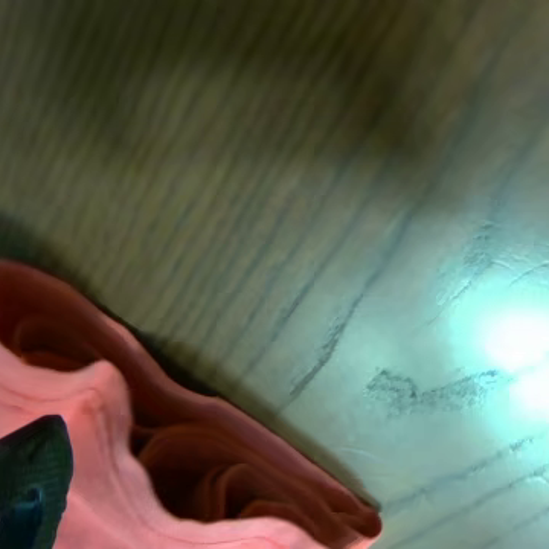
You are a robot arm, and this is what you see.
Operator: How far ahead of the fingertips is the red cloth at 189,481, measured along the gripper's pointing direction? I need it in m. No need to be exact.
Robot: 0.05
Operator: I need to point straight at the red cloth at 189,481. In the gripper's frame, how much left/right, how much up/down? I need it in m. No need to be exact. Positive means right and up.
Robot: [-0.04, -0.06]
